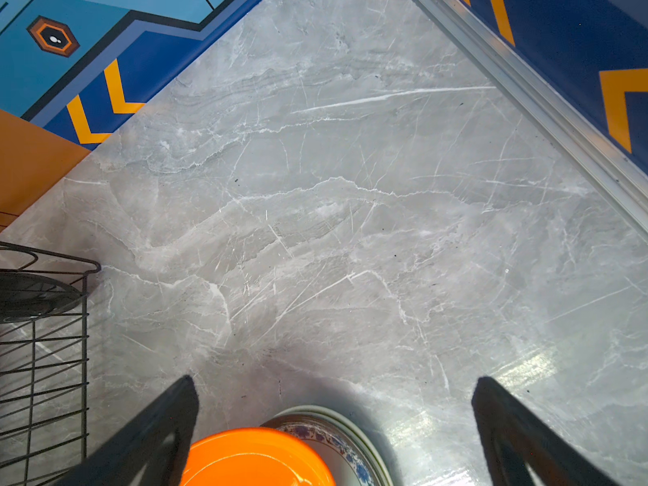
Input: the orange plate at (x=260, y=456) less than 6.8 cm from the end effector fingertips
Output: no
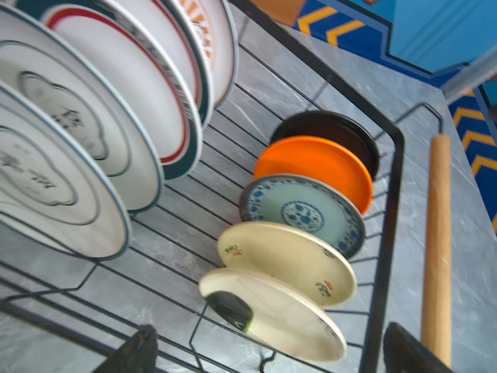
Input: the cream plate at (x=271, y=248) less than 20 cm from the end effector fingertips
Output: yes
